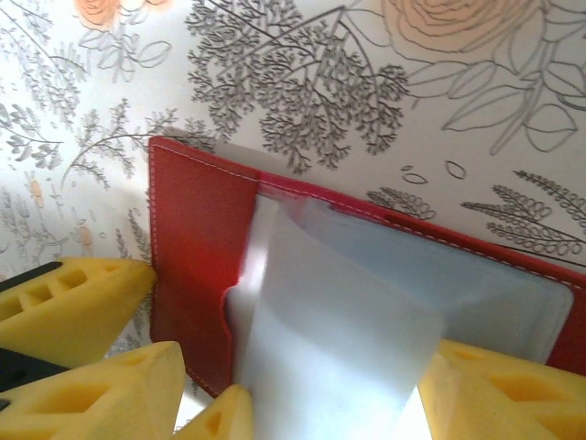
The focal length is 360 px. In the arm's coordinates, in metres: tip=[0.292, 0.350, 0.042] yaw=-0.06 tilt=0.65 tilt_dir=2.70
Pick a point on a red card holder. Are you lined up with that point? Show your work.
Red card holder: pixel (204, 192)
Going straight down, the gripper lands at: (330, 329)
Error right in the picture ~ -0.056 m
Error up in the picture ~ 0.037 m
Picture right, in the arm's axes = (cos(yaw), sin(yaw)) = (cos(-0.06), sin(-0.06)) = (0.998, -0.060)
Picture up, in the arm's axes = (-sin(yaw), cos(yaw)) = (0.060, 0.998)
Move = error right * picture right + error up * picture up = -0.056 * (0.998, -0.060) + 0.037 * (0.060, 0.998) = (-0.054, 0.040) m
Target = tip + move = (0.292, 0.350) + (-0.054, 0.040) = (0.238, 0.390) m
Distance to move = sqrt((-0.054)**2 + 0.040**2) = 0.067 m
Lined up (within 0.02 m)? 0.067 >= 0.02, so no
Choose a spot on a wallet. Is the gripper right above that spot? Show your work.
Wallet: pixel (501, 300)
Going straight down, the gripper lands at: (330, 329)
Error right in the picture ~ 0.043 m
Error up in the picture ~ 0.018 m
Picture right, in the arm's axes = (cos(yaw), sin(yaw)) = (cos(-0.06), sin(-0.06)) = (0.998, -0.060)
Picture up, in the arm's axes = (-sin(yaw), cos(yaw)) = (0.060, 0.998)
Move = error right * picture right + error up * picture up = 0.043 * (0.998, -0.060) + 0.018 * (0.060, 0.998) = (0.044, 0.015) m
Target = tip + move = (0.292, 0.350) + (0.044, 0.015) = (0.336, 0.365) m
Distance to move = sqrt(0.044**2 + 0.015**2) = 0.046 m
Lined up (within 0.02 m)? 0.046 >= 0.02, so no
